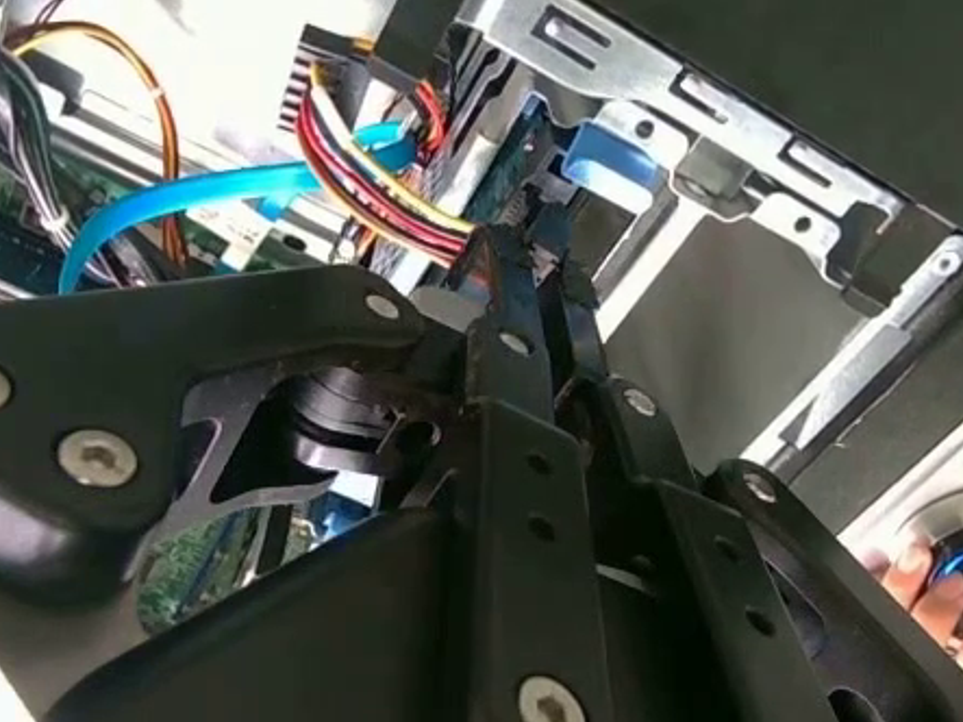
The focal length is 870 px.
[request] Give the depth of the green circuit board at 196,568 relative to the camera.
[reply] Close to 0.413 meters.
